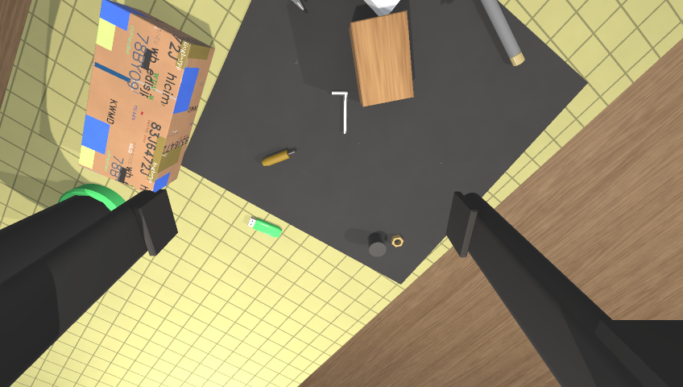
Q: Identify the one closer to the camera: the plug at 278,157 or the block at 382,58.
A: The block sits closer.
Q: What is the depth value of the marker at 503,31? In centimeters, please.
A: Close to 31.5 centimeters.
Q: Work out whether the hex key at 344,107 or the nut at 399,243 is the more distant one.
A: The nut is more distant.
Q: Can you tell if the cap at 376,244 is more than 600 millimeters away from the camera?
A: No.
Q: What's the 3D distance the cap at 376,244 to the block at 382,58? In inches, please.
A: Somewhere around 9.7 inches.
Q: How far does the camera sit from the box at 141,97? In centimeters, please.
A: Somewhere near 29.8 centimeters.
